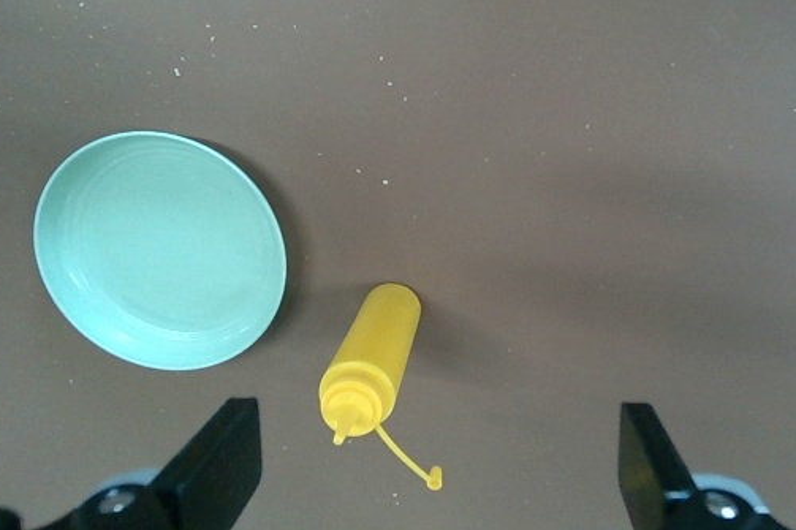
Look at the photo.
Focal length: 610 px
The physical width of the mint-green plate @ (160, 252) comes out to 7.8 in.
